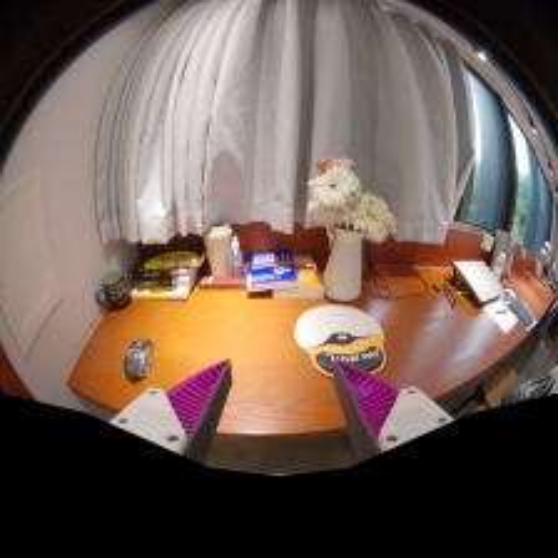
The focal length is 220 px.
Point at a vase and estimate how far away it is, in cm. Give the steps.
Location: (345, 260)
Opposite edges: (327, 265), (362, 265)
Size in pixels = 362 − 327 = 35 px
Actual size ≈ 10.2 cm
Depth = focal length × actual size / size in pixels = 220 × 10.2 / 35 = 64.1 cm
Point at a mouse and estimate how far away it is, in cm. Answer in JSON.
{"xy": [138, 359], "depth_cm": 37.8}
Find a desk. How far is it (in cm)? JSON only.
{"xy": [250, 349], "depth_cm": 47.2}
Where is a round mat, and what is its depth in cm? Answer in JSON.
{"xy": [340, 332], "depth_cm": 51.5}
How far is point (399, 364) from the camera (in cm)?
41.9
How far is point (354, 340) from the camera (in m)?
0.491
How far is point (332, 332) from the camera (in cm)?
51.8
